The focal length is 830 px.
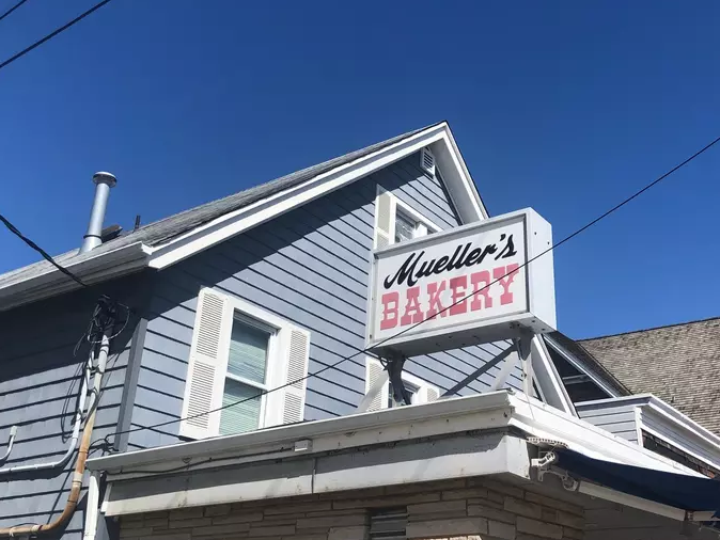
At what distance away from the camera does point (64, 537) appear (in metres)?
7.61

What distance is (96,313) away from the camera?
829 cm

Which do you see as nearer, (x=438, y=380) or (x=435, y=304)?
(x=435, y=304)

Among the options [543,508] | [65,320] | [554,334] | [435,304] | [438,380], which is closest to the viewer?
[543,508]

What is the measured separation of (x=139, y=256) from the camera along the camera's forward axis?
7.95 metres

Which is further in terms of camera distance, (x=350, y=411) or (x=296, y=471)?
(x=350, y=411)

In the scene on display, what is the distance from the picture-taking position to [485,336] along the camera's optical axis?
7.08 meters

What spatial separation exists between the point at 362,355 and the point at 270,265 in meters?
1.87

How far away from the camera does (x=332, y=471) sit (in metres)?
5.83

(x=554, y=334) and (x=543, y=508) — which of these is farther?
(x=554, y=334)

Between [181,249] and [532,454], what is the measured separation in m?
4.53

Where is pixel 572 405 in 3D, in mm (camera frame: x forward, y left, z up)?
(13377, -3442, -2195)

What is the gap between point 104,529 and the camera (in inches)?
293

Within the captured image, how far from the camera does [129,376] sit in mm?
7948

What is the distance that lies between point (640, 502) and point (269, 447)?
2.69 meters

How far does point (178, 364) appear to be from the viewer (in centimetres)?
844

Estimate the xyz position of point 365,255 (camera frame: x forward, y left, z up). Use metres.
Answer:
(11.64, -0.09, 0.20)

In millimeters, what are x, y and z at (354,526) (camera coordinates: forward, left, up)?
(5758, 36, -1755)

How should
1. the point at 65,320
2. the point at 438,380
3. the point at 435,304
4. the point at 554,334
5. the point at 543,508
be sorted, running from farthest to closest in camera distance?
the point at 554,334 > the point at 438,380 > the point at 65,320 > the point at 435,304 > the point at 543,508

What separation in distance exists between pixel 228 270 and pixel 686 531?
17.5ft

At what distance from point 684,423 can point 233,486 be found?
34.3ft

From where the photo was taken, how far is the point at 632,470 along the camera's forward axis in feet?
16.8

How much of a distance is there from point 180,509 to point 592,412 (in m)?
8.95
